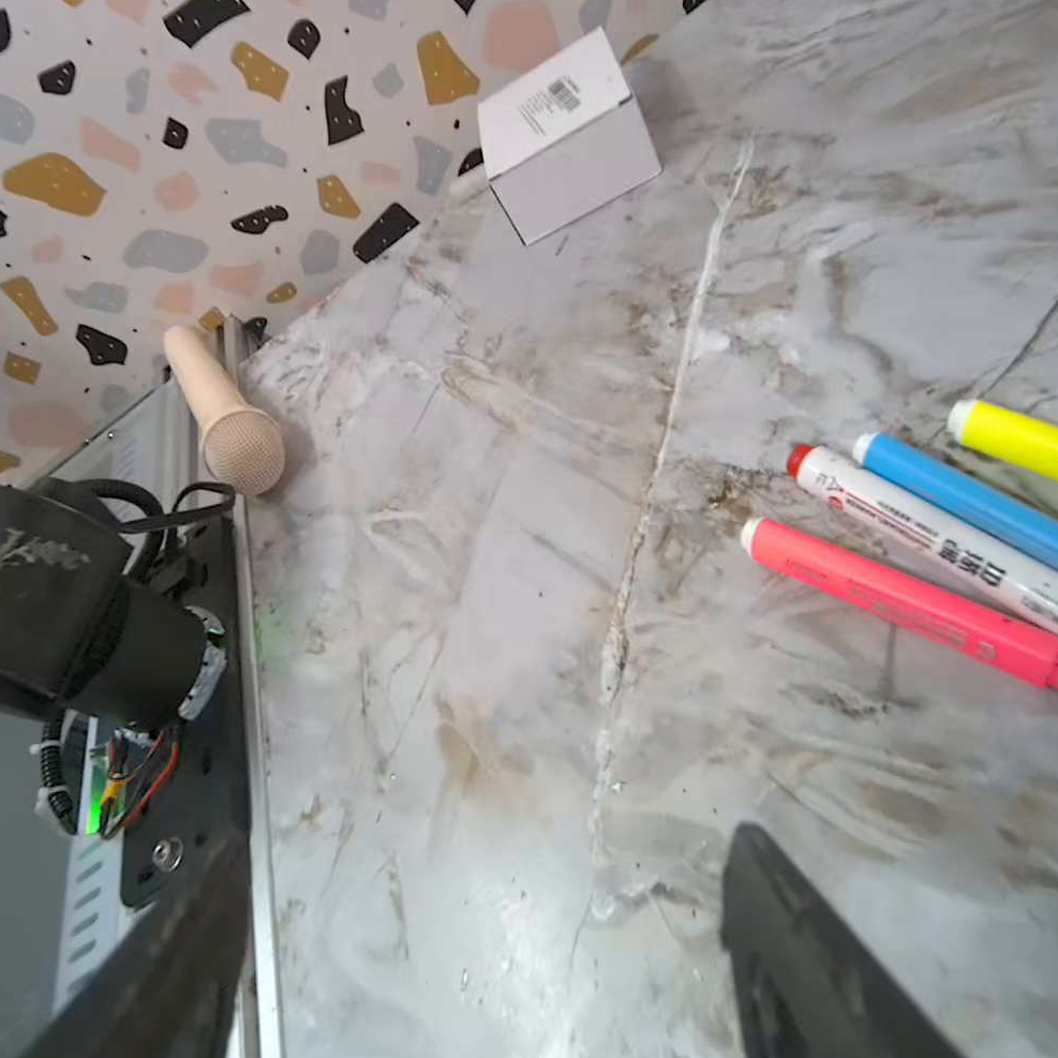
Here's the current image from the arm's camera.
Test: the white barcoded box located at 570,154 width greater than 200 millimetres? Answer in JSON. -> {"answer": false}
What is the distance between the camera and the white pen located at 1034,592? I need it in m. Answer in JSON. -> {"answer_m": 0.212}
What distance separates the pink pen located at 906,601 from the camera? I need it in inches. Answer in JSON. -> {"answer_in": 9.1}
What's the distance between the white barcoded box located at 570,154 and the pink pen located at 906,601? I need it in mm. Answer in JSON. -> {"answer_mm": 285}
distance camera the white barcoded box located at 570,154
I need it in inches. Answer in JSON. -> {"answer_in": 16.2}
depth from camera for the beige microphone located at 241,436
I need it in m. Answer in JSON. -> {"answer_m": 0.434}
